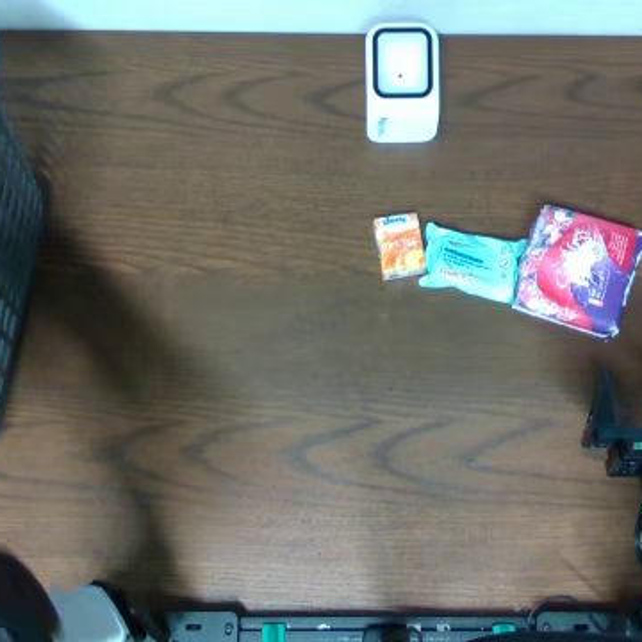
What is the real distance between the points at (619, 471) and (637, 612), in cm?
12.2
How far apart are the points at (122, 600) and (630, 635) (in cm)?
44.0
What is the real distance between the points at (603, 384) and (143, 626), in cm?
46.2
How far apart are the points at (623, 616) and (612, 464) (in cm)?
13.2
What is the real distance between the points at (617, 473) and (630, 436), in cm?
6.0
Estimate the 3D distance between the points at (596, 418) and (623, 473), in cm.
7.2
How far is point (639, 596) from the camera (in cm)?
71.7
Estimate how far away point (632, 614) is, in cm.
71.4
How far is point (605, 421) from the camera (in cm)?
70.9
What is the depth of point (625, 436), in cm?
70.1
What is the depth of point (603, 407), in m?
0.720
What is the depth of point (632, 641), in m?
0.701
